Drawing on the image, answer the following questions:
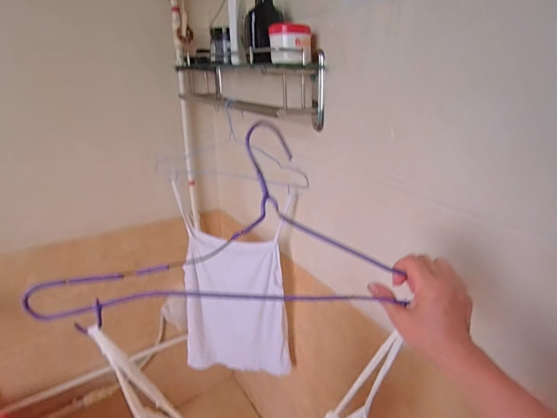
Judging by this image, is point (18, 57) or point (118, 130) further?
point (118, 130)

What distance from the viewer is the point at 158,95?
1.214 metres

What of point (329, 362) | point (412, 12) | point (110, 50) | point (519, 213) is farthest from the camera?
point (110, 50)

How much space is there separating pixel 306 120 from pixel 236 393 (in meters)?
1.263

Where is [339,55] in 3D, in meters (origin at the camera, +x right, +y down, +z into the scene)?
(0.120, -0.295, 0.649)

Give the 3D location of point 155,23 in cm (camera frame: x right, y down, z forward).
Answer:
(-37.9, -58.3, 112.6)

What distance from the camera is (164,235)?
49.21 inches

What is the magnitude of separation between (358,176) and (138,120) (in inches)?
34.05

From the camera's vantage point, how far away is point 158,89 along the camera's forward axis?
1.207 metres

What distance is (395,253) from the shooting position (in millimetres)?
647

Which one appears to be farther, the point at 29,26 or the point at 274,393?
the point at 274,393

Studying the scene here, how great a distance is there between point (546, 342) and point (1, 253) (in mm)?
1282

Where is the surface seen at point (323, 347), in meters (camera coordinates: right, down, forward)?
(0.124, 0.369, 0.911)

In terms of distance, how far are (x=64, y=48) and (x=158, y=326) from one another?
963mm

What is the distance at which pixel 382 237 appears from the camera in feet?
2.173

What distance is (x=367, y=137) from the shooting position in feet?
2.082

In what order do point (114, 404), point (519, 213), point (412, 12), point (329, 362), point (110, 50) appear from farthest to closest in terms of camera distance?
1. point (114, 404)
2. point (110, 50)
3. point (329, 362)
4. point (412, 12)
5. point (519, 213)

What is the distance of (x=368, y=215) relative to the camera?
2.226 feet

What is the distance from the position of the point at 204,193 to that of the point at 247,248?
0.433 meters

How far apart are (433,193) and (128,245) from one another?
3.235ft

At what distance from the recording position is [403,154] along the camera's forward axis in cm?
56.5

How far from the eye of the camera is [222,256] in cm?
92.6

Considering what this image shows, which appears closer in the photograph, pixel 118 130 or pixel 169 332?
pixel 118 130
